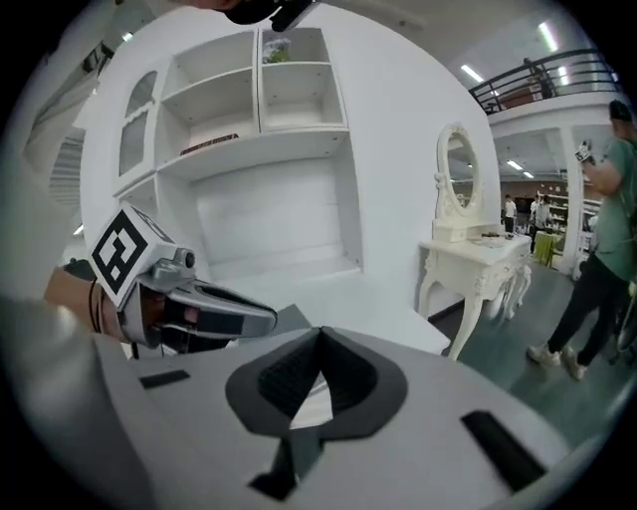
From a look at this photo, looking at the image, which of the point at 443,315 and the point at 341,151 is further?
the point at 443,315

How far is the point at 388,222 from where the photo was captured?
31.25 inches

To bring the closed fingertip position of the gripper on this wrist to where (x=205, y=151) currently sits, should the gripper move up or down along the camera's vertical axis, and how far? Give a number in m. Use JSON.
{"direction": "up", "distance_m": 0.387}

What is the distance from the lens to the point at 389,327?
0.932 feet

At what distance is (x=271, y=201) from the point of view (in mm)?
661

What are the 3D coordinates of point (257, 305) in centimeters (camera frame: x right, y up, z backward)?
(-7.2, -5.6, -15.5)

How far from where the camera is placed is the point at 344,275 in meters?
0.56

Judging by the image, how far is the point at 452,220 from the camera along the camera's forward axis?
2.630 feet

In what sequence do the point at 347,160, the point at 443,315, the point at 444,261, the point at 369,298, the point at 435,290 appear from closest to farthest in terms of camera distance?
the point at 369,298 → the point at 347,160 → the point at 444,261 → the point at 435,290 → the point at 443,315

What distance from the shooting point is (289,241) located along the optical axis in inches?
28.32

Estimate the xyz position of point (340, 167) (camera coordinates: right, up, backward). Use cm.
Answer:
(8.0, 36.5, -57.4)

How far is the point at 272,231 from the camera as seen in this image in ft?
2.27

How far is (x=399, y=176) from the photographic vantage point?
0.74m

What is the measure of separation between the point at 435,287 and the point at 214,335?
1266 mm

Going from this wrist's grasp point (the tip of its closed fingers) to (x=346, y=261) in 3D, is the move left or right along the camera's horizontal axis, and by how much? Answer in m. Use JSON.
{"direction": "right", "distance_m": 0.120}

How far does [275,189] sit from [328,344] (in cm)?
70.4

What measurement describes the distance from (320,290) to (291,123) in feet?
2.51

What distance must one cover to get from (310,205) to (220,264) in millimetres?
534

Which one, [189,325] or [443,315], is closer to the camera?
[189,325]

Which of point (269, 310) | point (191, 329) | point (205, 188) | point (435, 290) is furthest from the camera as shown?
point (435, 290)

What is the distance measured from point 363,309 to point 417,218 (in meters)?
0.77

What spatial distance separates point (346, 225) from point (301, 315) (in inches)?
17.26

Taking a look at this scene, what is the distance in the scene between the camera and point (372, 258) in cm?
82.6

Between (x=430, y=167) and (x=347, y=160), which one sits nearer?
(x=347, y=160)

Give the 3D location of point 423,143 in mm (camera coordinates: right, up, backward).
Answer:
(644, 704, -713)

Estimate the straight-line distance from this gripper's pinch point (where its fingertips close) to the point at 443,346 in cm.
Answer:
27.8

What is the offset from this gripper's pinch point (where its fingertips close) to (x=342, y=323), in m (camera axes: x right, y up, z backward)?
(0.055, -0.101, -0.214)
